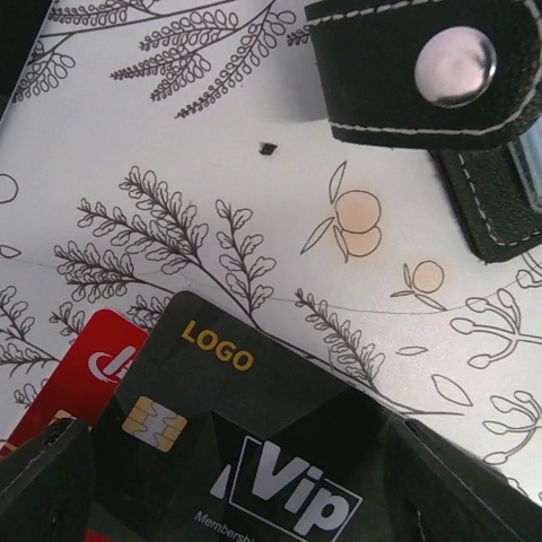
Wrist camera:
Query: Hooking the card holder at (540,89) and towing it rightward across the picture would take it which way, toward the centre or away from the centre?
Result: away from the centre
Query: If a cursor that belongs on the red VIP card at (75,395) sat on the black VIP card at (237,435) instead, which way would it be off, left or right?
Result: right
